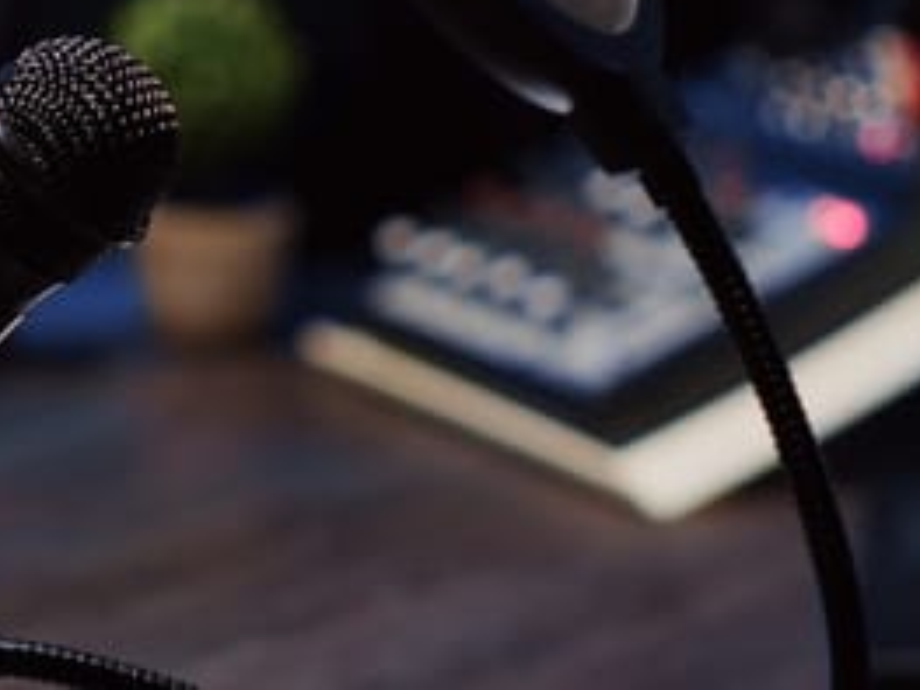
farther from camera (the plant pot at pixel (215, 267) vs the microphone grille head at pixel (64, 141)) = plant pot
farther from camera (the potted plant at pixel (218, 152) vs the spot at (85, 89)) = potted plant at pixel (218, 152)
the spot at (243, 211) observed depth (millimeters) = 1427
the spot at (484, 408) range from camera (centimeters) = 132.1
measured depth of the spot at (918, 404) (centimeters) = 129.2
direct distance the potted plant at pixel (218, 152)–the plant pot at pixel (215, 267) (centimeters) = 4.2
